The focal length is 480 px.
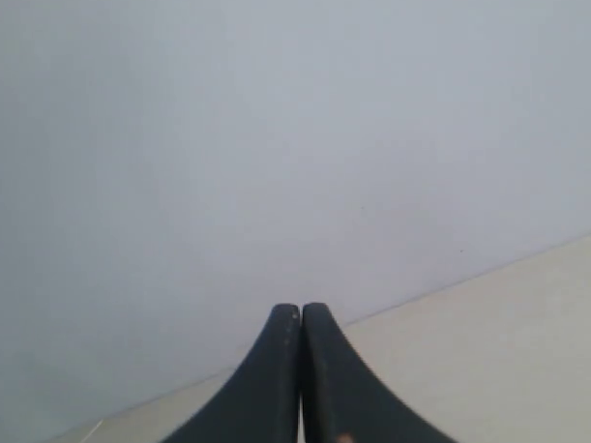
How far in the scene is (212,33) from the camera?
1.607 ft

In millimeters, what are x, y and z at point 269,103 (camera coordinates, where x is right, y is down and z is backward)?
(-29, -130, -520)

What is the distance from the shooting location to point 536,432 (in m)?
0.387

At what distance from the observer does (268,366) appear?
87mm

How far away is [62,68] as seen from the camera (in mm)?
503

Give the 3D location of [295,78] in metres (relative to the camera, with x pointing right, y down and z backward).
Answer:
(0.000, -0.154, -0.510)

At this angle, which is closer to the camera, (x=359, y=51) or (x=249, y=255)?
(x=359, y=51)

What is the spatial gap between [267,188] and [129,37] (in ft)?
0.711

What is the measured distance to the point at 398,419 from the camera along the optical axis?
0.071 metres

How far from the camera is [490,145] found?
21.59 inches

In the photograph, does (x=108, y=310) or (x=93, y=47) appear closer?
(x=93, y=47)

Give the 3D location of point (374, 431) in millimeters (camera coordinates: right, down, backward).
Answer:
(11, 29, -67)

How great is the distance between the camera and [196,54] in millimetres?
498

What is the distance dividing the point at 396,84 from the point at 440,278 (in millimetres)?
257

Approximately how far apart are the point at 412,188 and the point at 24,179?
0.452 m

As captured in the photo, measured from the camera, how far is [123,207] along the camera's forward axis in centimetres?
57.0

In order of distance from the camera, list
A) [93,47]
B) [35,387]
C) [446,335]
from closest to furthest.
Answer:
[93,47], [446,335], [35,387]

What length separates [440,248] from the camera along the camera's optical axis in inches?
23.70

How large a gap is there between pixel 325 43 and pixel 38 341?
0.533 meters

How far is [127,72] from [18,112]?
13.0 centimetres

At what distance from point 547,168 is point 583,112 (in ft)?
0.234

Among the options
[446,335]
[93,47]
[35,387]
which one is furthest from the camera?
[35,387]

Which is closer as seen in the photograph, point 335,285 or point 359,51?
point 359,51
